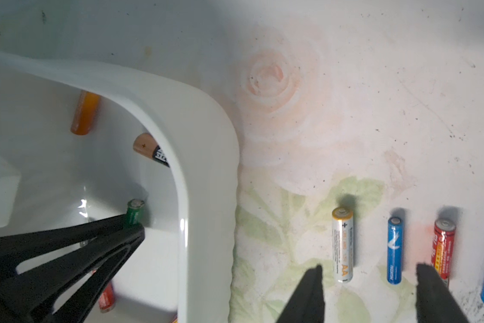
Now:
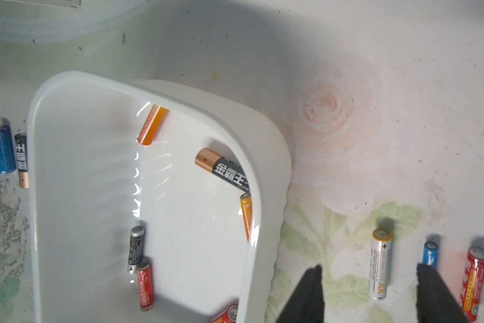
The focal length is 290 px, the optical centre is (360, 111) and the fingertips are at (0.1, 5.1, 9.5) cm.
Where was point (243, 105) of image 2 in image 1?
[180, 82]
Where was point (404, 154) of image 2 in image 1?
[359, 124]
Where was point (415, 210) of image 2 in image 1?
[376, 184]
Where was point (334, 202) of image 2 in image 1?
[290, 182]
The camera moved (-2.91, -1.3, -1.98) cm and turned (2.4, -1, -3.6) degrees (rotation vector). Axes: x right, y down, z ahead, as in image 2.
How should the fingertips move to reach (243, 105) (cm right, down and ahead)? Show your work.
In image 1: (180, 82)
Lens distortion: small
Corrected for the turn = (180, 82) rotated by (-2.4, 1, 3.6) degrees = (189, 84)
Parallax in x = 189 - 243 = -54 px
Pixels from centre = 189 - 360 = -171 px
Depth = (focal length × move right - pixels from centre × move ahead) / parallax = (290 × (-2.91) - (-171) × (-1.98)) / (-54) = (-843.9 - 338.58) / (-54) = -1182.48 / (-54) = 21.9 cm
Right of the camera = (x - centre x) × depth / focal length = (243 - 360) × 21.9 / 290 = -8.8 cm
Down from the camera = (y - centre y) × depth / focal length = (105 - 111) × 21.9 / 290 = -0.5 cm
Offset = (right, down, depth) - fingertips = (-8.8, -0.5, 21.9) - (0.1, 5.1, 9.5) = (-8.9, -5.6, 12.4) cm
Is that point where the fingertips would close? no
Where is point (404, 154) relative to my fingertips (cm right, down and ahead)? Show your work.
In image 1: (359, 124)
Lens distortion: small
Corrected for the turn = (359, 124) rotated by (-2.4, 1, 3.6) degrees = (363, 136)
Parallax in x = 363 - 404 = -41 px
Pixels from centre = 363 - 360 = 3 px
Depth = (focal length × move right - pixels from centre × move ahead) / parallax = (290 × (-2.91) - 3 × (-1.98)) / (-41) = (-843.9 - (-5.94)) / (-41) = -837.96 / (-41) = 20.4 cm
Right of the camera ≈ 3.1 cm
Down from the camera ≈ 2.8 cm
Offset = (right, down, depth) - fingertips = (3.1, 2.8, 20.4) - (0.1, 5.1, 9.5) = (3.0, -2.3, 10.9) cm
Is that point where the fingertips would close? no
